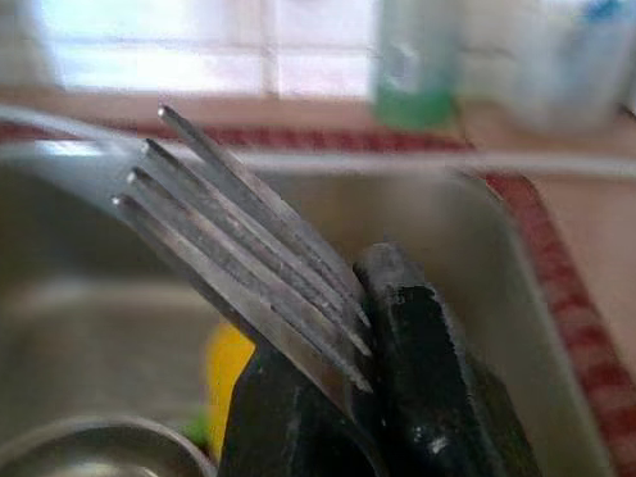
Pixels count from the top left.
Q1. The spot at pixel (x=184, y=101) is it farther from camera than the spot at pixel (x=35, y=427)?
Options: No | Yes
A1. Yes

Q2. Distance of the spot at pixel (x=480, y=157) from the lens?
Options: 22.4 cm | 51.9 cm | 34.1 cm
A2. 34.1 cm

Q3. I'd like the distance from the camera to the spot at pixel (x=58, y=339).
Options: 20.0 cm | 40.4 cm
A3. 40.4 cm

